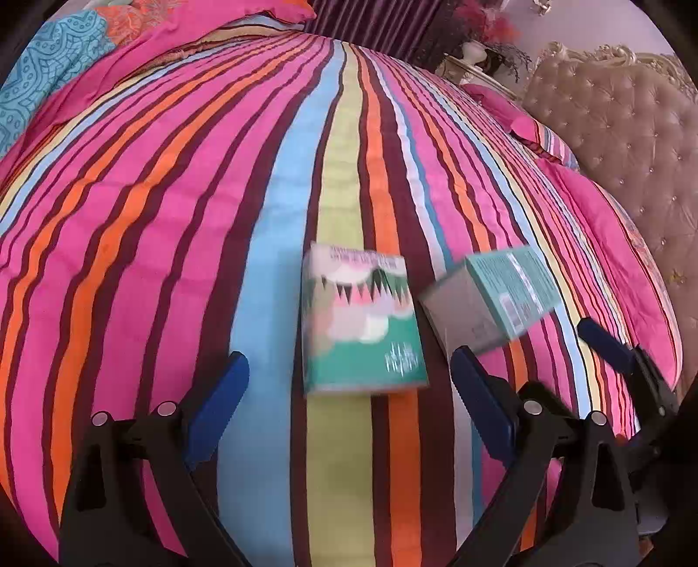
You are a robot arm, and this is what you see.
the point at (251, 180)/the point at (343, 493) farther from lens = point at (251, 180)
the point at (504, 113) → the point at (335, 391) length (millimeters) = 1016
the point at (343, 493) to the point at (290, 70) straight line (millimeters) = 500
the point at (251, 180) / the point at (130, 348) distance (millimeters) = 128
